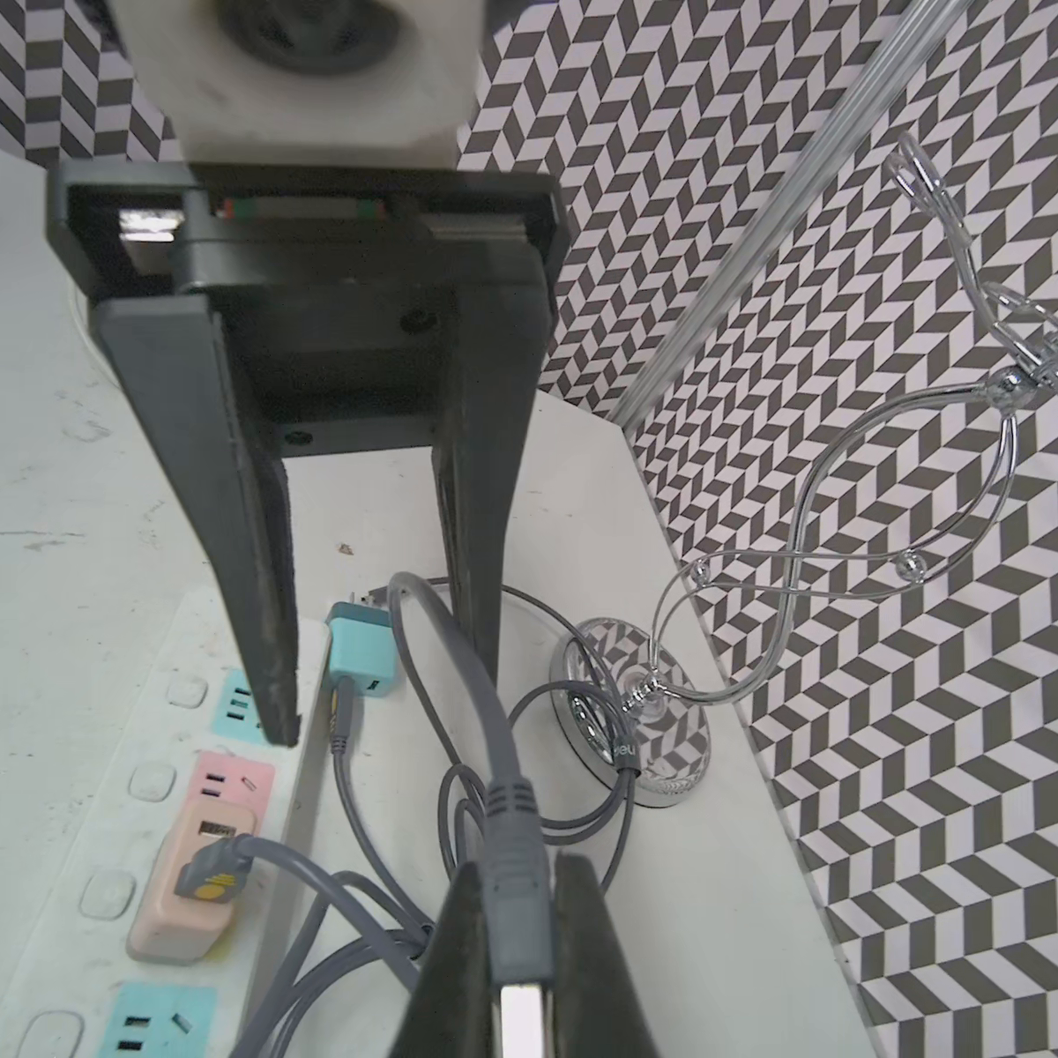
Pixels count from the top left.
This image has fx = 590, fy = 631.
Question: Suppose someone stood far beyond both objects, looking straight back toward the camera. Which would be nearer to them, the teal charger or the white power strip?
Answer: The teal charger

Question: The gripper is over the teal charger and must go to the white power strip. Which way across the image should it move, left or right?
Answer: Left

Question: A time-of-flight sensor at the camera times light round trips. Which gives the shorter round trip: the white power strip or the teal charger?
Answer: The white power strip

Question: The teal charger is not as close as the white power strip to which side edge of the photo, right or left?
Answer: Left

